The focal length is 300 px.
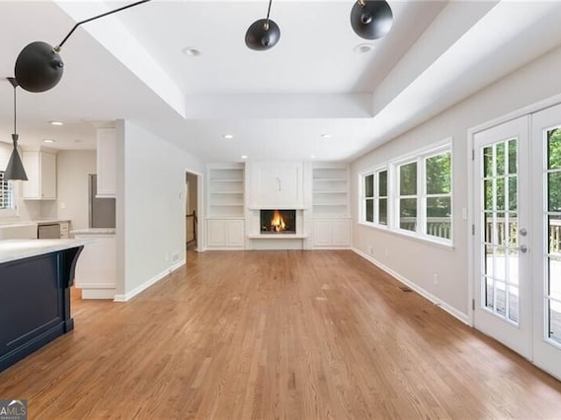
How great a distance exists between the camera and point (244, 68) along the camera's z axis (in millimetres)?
3155

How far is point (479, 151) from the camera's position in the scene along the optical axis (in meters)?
2.99

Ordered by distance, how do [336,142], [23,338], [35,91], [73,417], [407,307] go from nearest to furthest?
[35,91] → [73,417] → [23,338] → [407,307] → [336,142]

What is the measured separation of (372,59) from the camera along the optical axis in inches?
118

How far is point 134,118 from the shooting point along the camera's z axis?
12.9 feet

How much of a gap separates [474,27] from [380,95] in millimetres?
1755

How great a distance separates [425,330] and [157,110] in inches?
150

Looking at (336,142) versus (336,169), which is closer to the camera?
(336,142)

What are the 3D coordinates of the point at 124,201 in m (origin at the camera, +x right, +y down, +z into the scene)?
(-2.05, -0.11, 3.95)

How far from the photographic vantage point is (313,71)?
10.6ft

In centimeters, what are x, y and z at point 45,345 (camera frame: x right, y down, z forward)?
(-213, 124, 273)

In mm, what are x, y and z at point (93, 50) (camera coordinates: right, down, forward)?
(-1361, -1160, 2180)

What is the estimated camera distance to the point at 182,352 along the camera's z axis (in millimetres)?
2577

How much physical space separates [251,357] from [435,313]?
223 cm

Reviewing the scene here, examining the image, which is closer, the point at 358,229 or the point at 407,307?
the point at 407,307

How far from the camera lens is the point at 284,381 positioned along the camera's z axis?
2.14 meters

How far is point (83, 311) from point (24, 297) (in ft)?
4.01

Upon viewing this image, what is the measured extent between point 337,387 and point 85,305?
3429 mm

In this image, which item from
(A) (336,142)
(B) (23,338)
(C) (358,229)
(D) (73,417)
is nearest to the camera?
(D) (73,417)

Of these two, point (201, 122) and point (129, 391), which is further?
point (201, 122)

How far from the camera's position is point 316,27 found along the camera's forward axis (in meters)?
2.41

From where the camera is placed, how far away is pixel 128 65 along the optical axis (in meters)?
2.48

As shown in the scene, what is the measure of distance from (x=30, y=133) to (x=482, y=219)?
6448 millimetres
